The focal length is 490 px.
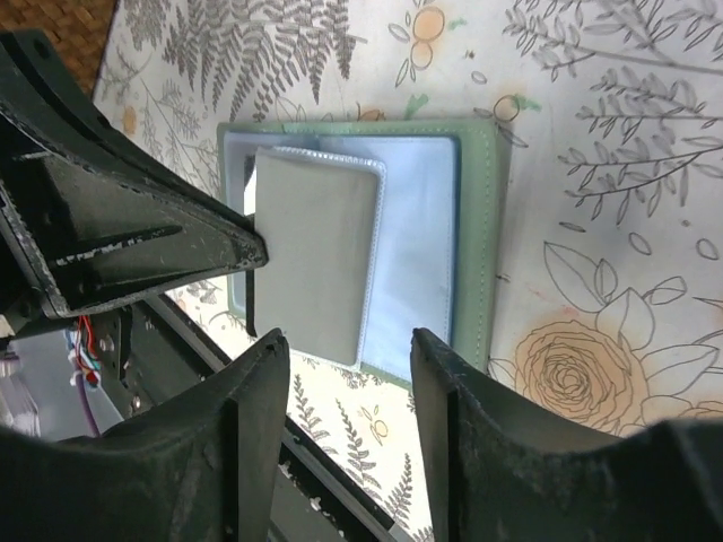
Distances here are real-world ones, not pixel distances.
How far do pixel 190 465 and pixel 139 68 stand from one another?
0.321 metres

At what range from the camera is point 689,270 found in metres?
0.129

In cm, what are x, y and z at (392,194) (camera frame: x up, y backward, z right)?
(2.7, -17.7, 1.1)

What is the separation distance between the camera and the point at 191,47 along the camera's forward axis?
0.882 feet

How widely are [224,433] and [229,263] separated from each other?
0.427 feet

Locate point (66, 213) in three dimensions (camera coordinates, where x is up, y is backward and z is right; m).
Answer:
(0.021, -0.181, -0.111)

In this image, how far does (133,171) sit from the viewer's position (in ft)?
0.589

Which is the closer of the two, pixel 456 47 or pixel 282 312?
pixel 456 47

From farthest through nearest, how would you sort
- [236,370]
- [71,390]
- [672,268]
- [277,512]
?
[71,390], [277,512], [672,268], [236,370]

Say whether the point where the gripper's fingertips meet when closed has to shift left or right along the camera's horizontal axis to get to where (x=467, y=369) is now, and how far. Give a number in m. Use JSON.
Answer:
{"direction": "right", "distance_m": 0.026}

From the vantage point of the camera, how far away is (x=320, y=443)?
0.246 meters

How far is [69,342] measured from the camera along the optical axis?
0.501 metres

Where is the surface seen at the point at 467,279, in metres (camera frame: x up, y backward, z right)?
(-0.003, -0.171, 0.037)

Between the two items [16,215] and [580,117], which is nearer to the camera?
[580,117]

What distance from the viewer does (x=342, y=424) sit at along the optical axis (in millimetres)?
232

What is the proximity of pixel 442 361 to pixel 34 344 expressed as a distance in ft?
2.208

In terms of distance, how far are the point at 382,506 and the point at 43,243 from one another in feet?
0.587

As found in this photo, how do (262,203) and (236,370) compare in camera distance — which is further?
(262,203)

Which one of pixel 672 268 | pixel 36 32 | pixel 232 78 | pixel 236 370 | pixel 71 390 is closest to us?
pixel 236 370

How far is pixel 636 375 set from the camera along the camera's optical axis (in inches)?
5.57

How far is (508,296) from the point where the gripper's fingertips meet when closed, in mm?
56

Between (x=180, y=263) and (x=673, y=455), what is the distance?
19.0 centimetres

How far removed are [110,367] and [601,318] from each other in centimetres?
39.9

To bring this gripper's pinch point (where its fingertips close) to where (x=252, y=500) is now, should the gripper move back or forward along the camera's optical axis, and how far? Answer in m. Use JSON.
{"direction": "back", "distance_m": 0.055}

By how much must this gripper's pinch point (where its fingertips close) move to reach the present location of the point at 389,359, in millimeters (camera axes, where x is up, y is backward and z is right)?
(-16, -50, 15)

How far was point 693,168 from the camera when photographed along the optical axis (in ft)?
0.411

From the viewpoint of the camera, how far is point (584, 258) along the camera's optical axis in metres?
0.147
